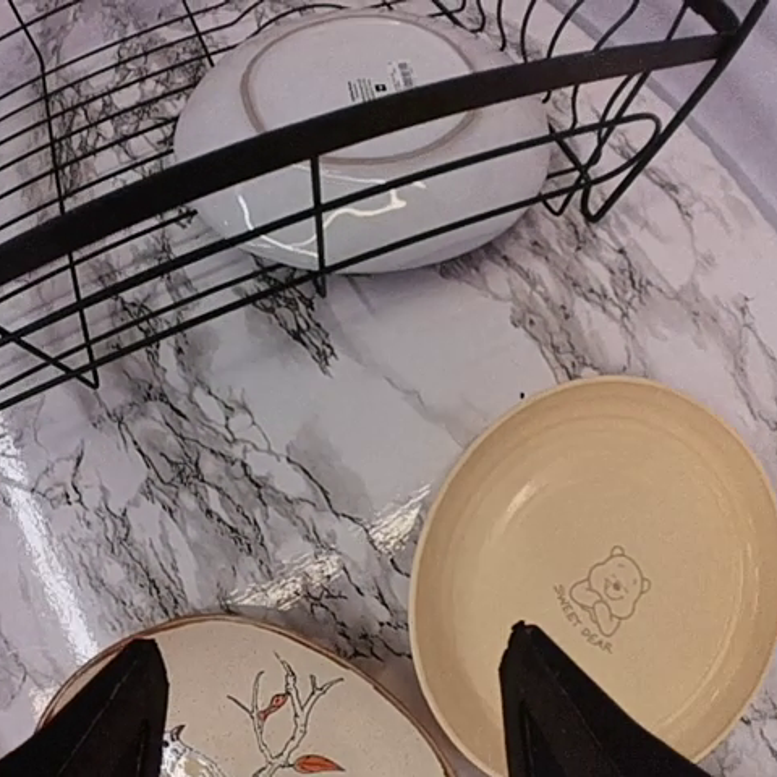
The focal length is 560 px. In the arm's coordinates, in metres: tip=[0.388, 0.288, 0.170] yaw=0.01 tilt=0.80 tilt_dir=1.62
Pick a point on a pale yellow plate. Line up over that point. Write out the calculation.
Pale yellow plate: at (611, 518)
Going straight down, the gripper lands at: (344, 610)
Offset right in the picture ≈ 0.130 m
Offset up in the picture ≈ 0.036 m
Picture right, in the arm's axes = (cos(yaw), sin(yaw)) = (cos(0.01), sin(0.01)) = (1.000, 0.010)
Picture up, in the arm's axes = (-sin(yaw), cos(yaw)) = (-0.010, 1.000)
Move = offset right · picture right + offset up · picture up = 0.130 · (1.000, 0.010) + 0.036 · (-0.010, 1.000) = (0.130, 0.037) m
New position = tip + move = (0.388, 0.288) + (0.130, 0.037) = (0.518, 0.325) m
Length of the move = √(0.130² + 0.037²) = 0.135 m
Lined up before the move (within 0.02 m)? 0.135 ≥ 0.02, so no
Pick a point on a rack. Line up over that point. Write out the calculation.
Rack: at (13, 243)
Going straight down, the gripper lands at: (344, 610)
Offset right in the picture ≈ -0.080 m
Offset up in the picture ≈ 0.093 m
Picture right, in the arm's axes = (cos(yaw), sin(yaw)) = (cos(0.01), sin(0.01)) = (1.000, 0.010)
Picture up, in the arm's axes = (-sin(yaw), cos(yaw)) = (-0.010, 1.000)
Move = offset right · picture right + offset up · picture up = -0.080 · (1.000, 0.010) + 0.093 · (-0.010, 1.000) = (-0.081, 0.092) m
New position = tip + move = (0.388, 0.288) + (-0.081, 0.092) = (0.307, 0.380) m
Length of the move = √((-0.081)² + 0.092²) = 0.123 m
Lined up before the move (within 0.02 m)? 0.123 ≥ 0.02, so no
